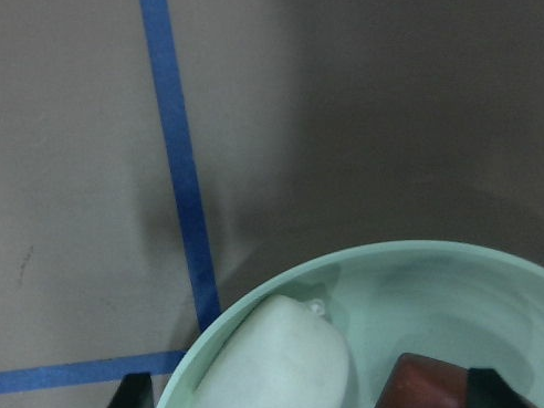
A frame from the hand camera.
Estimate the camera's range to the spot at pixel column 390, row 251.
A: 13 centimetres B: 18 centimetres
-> B: 18 centimetres
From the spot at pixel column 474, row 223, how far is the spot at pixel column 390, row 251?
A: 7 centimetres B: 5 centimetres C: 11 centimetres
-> B: 5 centimetres
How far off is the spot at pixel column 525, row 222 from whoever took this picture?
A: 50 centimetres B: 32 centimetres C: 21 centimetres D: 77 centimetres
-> C: 21 centimetres
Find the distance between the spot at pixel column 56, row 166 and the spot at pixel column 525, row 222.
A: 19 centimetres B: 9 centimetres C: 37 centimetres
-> A: 19 centimetres
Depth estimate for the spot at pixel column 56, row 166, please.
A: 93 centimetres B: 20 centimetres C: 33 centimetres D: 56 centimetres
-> B: 20 centimetres
